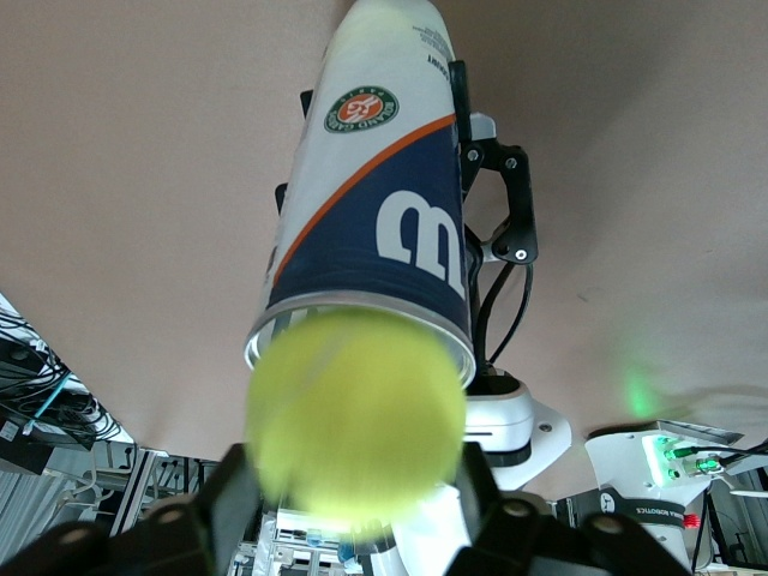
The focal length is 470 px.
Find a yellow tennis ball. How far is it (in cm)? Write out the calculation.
Pixel: (358, 405)
Opposite edges: (247, 415), (465, 415)
Size in pixels = 465 - 247 = 218 px
True size ≈ 5.7 cm
Distance = focal length * true size / size in pixels = 470 * 5.7 / 218 = 12.3 cm
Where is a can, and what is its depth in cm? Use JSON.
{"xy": [372, 219], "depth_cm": 14.0}
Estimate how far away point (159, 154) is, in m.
0.376
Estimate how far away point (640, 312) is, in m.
0.516
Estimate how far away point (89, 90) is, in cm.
33.2
